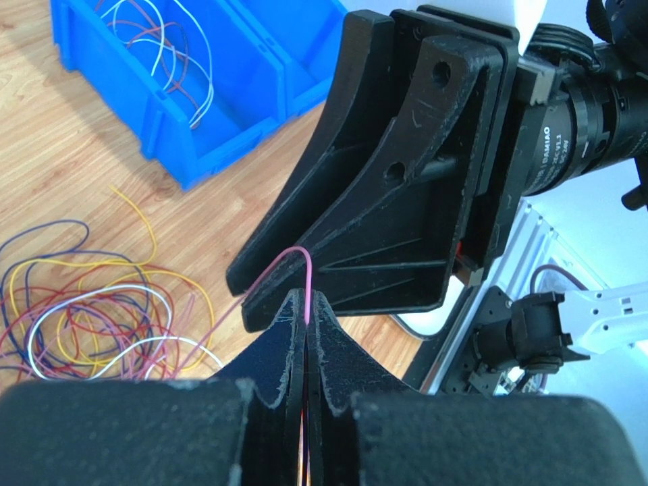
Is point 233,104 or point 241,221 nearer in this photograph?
point 241,221

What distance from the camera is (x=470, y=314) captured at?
62.0 cm

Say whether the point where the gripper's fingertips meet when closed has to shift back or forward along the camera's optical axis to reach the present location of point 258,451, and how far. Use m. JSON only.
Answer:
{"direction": "back", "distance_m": 0.103}

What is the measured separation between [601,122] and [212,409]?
19.7cm

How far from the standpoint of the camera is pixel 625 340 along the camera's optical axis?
1.471ft

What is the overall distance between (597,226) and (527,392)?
333 millimetres

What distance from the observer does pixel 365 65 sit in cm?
15.7

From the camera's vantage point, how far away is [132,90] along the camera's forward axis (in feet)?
1.427

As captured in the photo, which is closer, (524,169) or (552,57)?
(524,169)

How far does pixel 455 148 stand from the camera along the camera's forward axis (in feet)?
0.466

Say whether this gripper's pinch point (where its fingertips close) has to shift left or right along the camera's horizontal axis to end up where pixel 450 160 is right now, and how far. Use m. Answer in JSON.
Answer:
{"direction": "right", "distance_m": 0.047}

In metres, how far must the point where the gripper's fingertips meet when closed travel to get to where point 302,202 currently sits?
0.045

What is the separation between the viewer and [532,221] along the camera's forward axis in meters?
0.782

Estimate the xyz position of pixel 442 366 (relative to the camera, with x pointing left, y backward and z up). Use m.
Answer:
(-0.153, -0.570, -0.160)

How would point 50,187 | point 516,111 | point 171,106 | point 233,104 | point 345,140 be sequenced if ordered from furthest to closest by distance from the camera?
1. point 233,104
2. point 50,187
3. point 171,106
4. point 345,140
5. point 516,111

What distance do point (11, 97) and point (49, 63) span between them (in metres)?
0.063

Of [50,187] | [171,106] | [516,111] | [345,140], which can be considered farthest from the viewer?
[50,187]

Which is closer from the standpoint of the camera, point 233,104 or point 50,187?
point 50,187

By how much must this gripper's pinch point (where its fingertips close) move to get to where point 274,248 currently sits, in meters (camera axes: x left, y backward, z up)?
(0.014, -0.031, 0.018)

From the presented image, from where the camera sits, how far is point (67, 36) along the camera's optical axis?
440mm

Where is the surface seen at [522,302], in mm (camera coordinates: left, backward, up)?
(-234, -525, -71)

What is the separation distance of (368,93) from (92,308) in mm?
366

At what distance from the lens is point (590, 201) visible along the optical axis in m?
0.742

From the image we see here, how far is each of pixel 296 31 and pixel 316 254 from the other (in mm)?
570

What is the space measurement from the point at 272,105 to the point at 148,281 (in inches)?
9.76

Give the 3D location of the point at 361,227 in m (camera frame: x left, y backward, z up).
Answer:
(-0.013, -0.156, 0.006)

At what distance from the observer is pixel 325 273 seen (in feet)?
0.538
